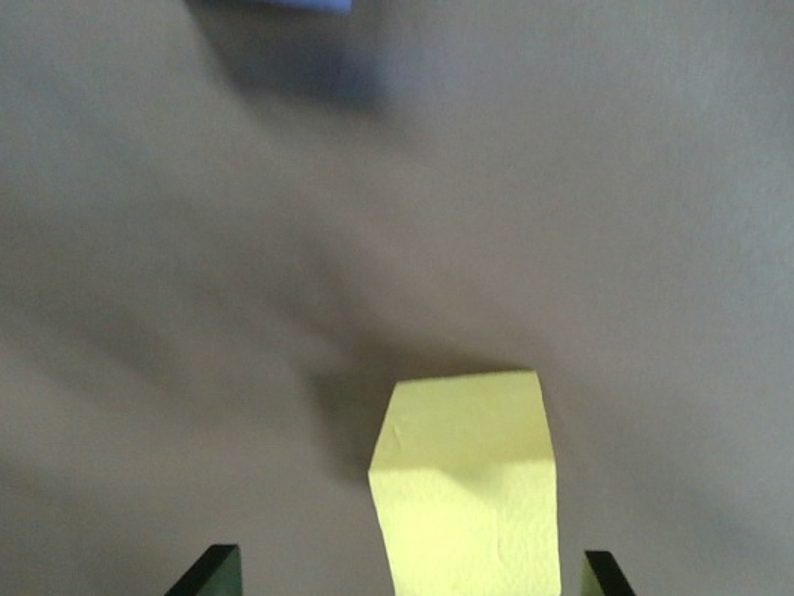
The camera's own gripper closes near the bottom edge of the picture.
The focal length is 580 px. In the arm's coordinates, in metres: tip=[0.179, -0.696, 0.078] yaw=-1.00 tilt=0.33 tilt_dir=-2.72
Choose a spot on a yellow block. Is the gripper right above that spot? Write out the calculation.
Yellow block: pixel (462, 474)
Going straight down, the gripper lands at: (418, 537)
Offset right in the image ~ 0.014 m
Offset up in the image ~ 0.023 m
Image right, in the arm's axes = (cos(yaw), sin(yaw)) = (cos(-1.00), sin(-1.00)) = (0.540, -0.841)
Image up, in the arm's axes = (-sin(yaw), cos(yaw)) = (0.841, 0.540)
Move = offset right * image right + offset up * image up = 0.014 * (0.540, -0.841) + 0.023 * (0.841, 0.540) = (0.027, 0.001) m
Goal = tip + move = (0.179, -0.696) + (0.027, 0.001) = (0.206, -0.695) m
Distance to move = sqrt(0.027**2 + 0.001**2) = 0.027 m
Lined up (within 0.02 m)? 0.027 >= 0.02, so no
